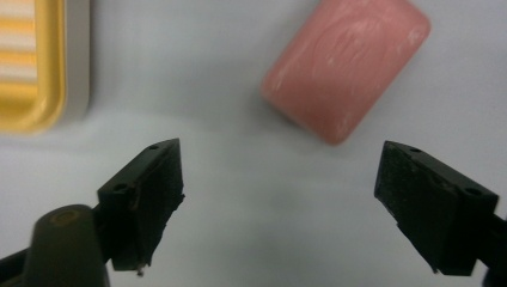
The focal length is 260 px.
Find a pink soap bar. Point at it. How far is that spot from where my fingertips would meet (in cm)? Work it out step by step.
Where the fingertips would meet: pixel (273, 158), depth ≈ 11.2 cm
Pink soap bar: pixel (360, 38), depth ≈ 12.2 cm
Forward = object depth − fingertip depth = 12.2 − 11.2 = 1.0 cm
Right of the fingertips ≈ 4.2 cm
Down from the fingertips ≈ -5.6 cm
Straight-line distance = √(forward² + right² + down²) = √(1.0² + 4.2² + (-5.6)²) = 7.1 cm
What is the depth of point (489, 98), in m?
0.154
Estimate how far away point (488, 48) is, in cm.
15.0
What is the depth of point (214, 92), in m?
0.156
